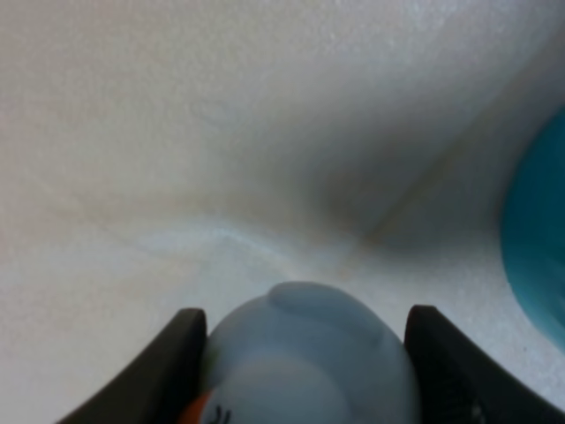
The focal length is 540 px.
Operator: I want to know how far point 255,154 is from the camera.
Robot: I'd say 190 millimeters.
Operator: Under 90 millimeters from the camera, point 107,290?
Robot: no
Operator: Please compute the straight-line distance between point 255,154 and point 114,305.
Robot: About 77 millimeters apart.
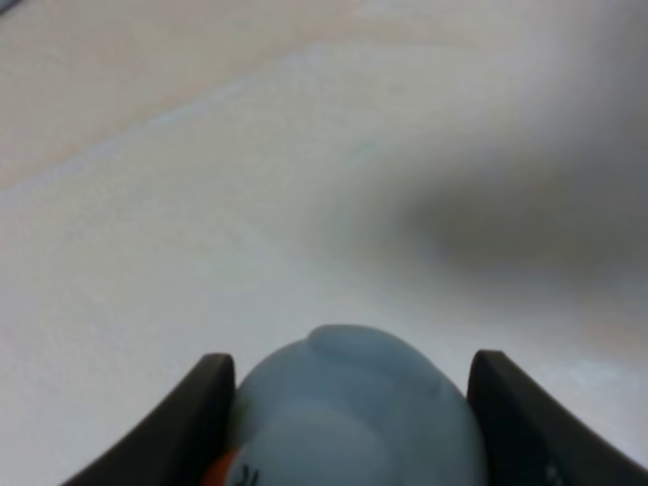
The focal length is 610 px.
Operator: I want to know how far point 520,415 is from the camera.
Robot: I'd say 98 millimeters.
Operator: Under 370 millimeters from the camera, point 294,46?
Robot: yes
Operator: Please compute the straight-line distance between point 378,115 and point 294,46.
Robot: About 41 millimeters apart.
